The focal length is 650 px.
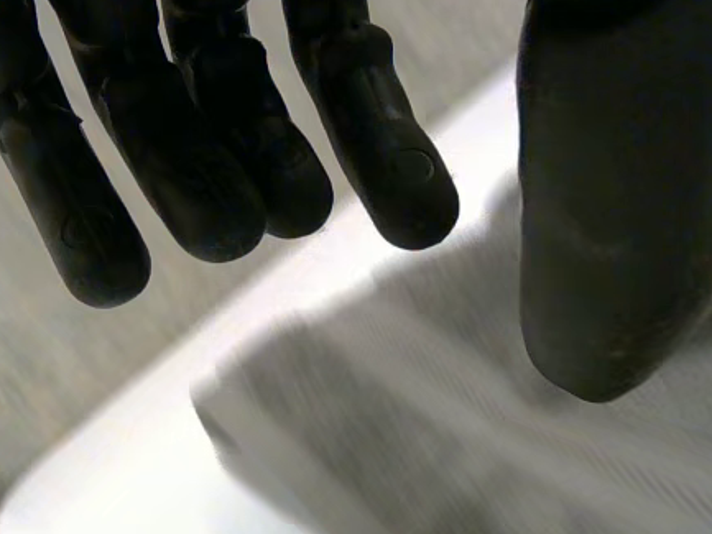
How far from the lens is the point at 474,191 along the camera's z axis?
525mm

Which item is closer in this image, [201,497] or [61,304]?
[201,497]

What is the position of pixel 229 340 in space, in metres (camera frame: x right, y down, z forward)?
(-0.112, 0.066, 0.562)

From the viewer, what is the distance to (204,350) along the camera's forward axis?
1.895ft

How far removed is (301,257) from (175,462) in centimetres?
25.3

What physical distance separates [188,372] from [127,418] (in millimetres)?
68

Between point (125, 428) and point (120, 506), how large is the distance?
0.390ft

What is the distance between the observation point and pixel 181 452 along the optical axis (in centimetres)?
44.5

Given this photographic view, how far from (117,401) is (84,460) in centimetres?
7.8

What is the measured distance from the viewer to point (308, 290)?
1.824 ft

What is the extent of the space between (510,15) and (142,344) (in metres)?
0.538

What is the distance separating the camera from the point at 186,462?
42.9cm

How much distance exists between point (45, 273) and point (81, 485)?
0.203 meters

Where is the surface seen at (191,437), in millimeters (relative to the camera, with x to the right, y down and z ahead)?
(-119, 124, 454)

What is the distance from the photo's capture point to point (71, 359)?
60.0 centimetres

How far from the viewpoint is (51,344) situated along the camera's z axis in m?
0.591

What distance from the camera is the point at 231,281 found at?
65.5cm

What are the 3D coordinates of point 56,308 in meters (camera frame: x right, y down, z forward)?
(-0.284, 0.039, 0.588)

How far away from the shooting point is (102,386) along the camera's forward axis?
0.616 m
